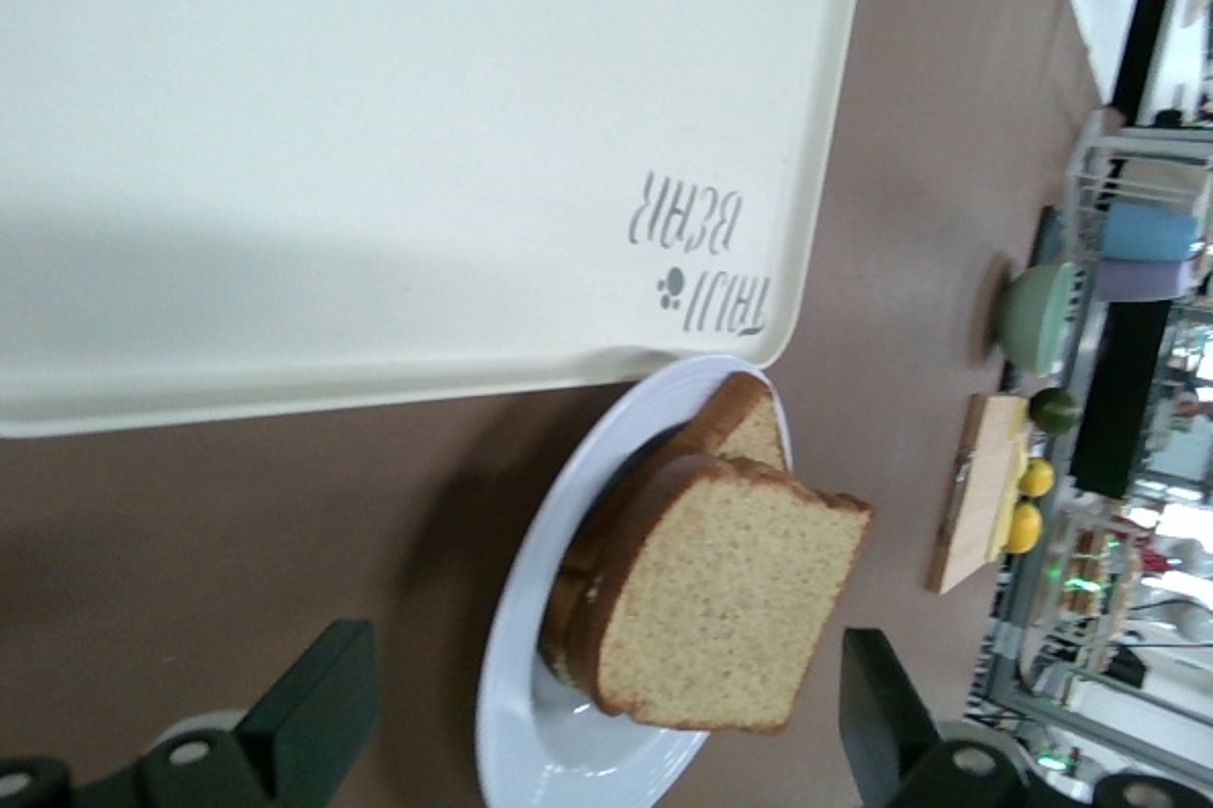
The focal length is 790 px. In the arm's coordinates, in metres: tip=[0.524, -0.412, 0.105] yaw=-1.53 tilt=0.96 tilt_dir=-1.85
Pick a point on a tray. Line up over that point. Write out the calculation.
Tray: pixel (356, 139)
Where the gripper would land: (309, 517)
Error right in the image ≈ 0.030 m
Error up in the image ≈ 0.102 m
Image right, in the arm's axes = (cos(yaw), sin(yaw)) = (cos(-1.53), sin(-1.53)) = (0.041, -0.999)
Image up, in the arm's axes = (-sin(yaw), cos(yaw)) = (0.999, 0.041)
Move = error right × image right + error up × image up = 0.030 × (0.041, -0.999) + 0.102 × (0.999, 0.041) = (0.103, -0.026) m
New position = tip + move = (0.524, -0.412) + (0.103, -0.026) = (0.627, -0.438) m
Distance to move = √(0.103² + (-0.026)²) = 0.106 m
Lined up before the move (within 0.02 m)? 0.106 ≥ 0.02, so no
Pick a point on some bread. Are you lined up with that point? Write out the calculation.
Bread: pixel (701, 617)
Where the gripper would land: (309, 517)
Error right in the image ≈ 0.113 m
Error up in the image ≈ -0.079 m
Image right, in the arm's axes = (cos(yaw), sin(yaw)) = (cos(-1.53), sin(-1.53)) = (0.041, -0.999)
Image up, in the arm's axes = (-sin(yaw), cos(yaw)) = (0.999, 0.041)
Move = error right × image right + error up × image up = 0.113 × (0.041, -0.999) + (-0.079) × (0.999, 0.041) = (-0.074, -0.116) m
New position = tip + move = (0.524, -0.412) + (-0.074, -0.116) = (0.450, -0.528) m
Distance to move = √((-0.074)² + (-0.116)²) = 0.138 m
Lined up (within 0.02 m)? 0.138 ≥ 0.02, so no
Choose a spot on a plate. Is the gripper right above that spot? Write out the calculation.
Plate: pixel (568, 772)
Where the gripper would land: (309, 517)
Error right in the image ≈ 0.074 m
Error up in the image ≈ -0.148 m
Image right, in the arm's axes = (cos(yaw), sin(yaw)) = (cos(-1.53), sin(-1.53)) = (0.041, -0.999)
Image up, in the arm's axes = (-sin(yaw), cos(yaw)) = (0.999, 0.041)
Move = error right × image right + error up × image up = 0.074 × (0.041, -0.999) + (-0.148) × (0.999, 0.041) = (-0.145, -0.080) m
New position = tip + move = (0.524, -0.412) + (-0.145, -0.080) = (0.379, -0.492) m
Distance to move = √((-0.145)² + (-0.080)²) = 0.166 m
Lined up (within 0.02 m)? 0.166 ≥ 0.02, so no
